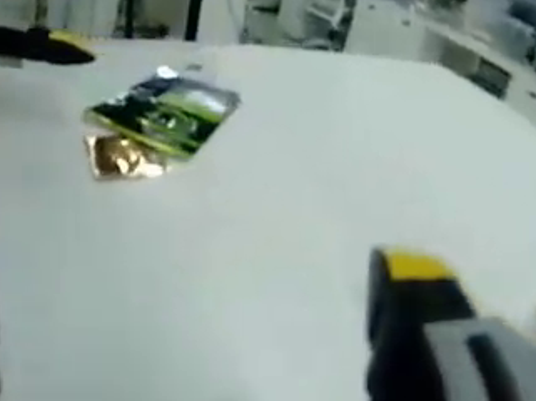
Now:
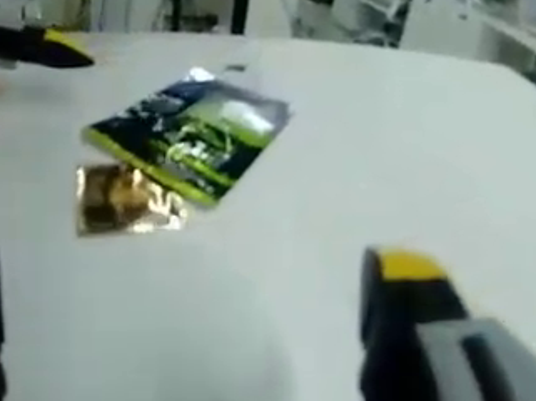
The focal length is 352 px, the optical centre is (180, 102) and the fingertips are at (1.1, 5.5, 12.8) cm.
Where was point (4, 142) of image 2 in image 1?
[15, 126]
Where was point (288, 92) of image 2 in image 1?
[239, 86]
